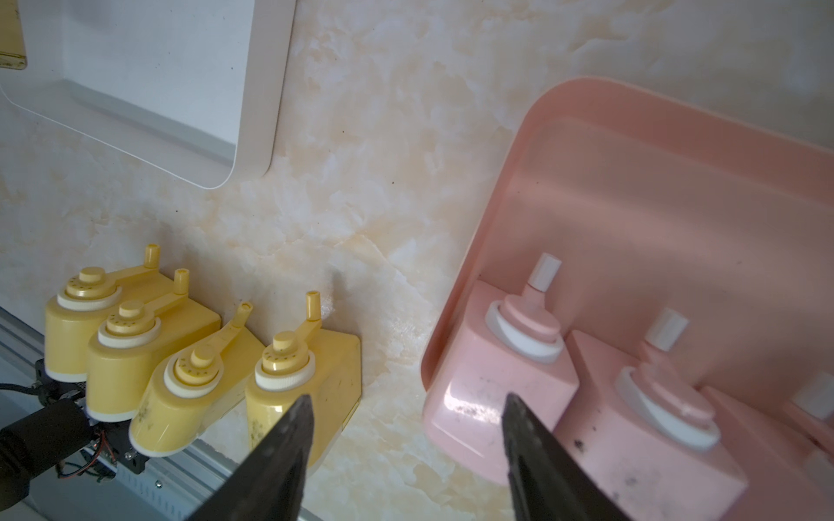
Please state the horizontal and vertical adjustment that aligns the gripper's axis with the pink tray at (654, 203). Move 0.137 meters right and 0.037 meters up.
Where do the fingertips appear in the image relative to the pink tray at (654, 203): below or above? In the image, the fingertips are below the pink tray at (654, 203).
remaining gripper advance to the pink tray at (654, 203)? I'd say 0.095 meters.
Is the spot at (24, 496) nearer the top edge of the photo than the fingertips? No.
